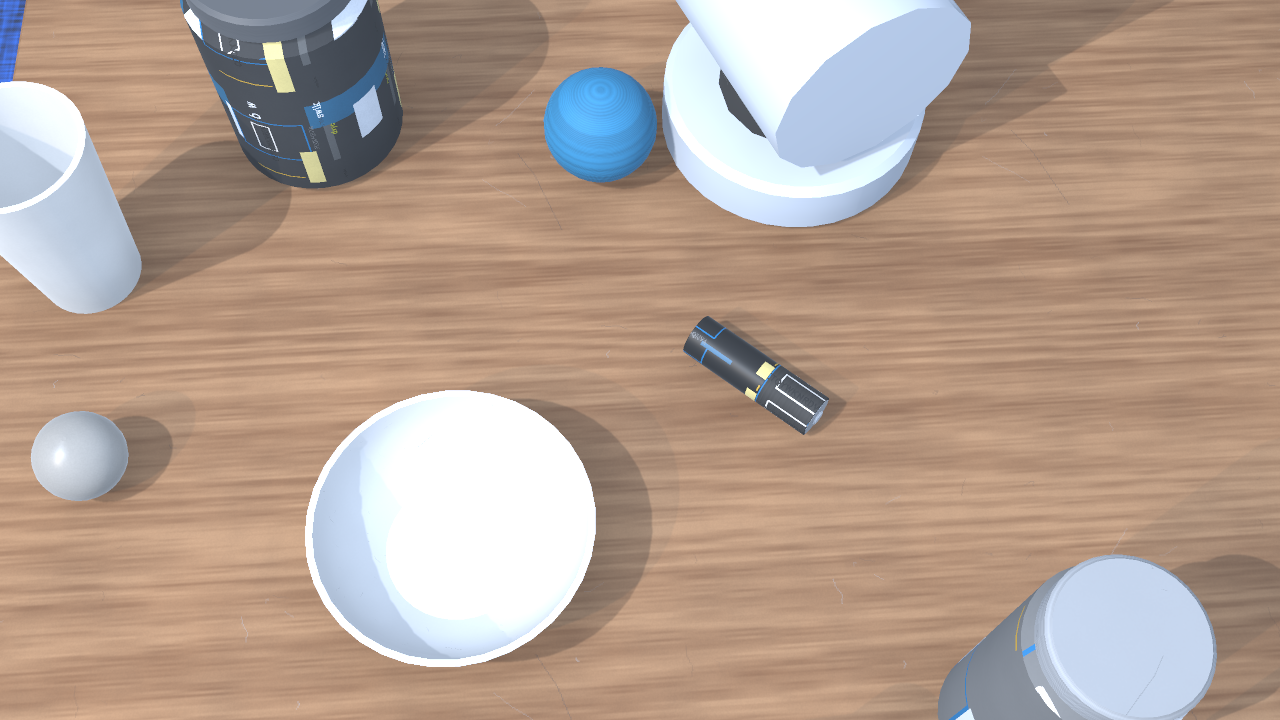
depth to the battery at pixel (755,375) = 0.61 meters.
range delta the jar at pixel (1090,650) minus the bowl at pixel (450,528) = -0.16 meters.
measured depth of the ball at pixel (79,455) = 0.56 meters.
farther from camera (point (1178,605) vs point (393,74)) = Point (393,74).
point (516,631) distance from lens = 0.55 meters.
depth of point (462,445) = 0.60 meters.
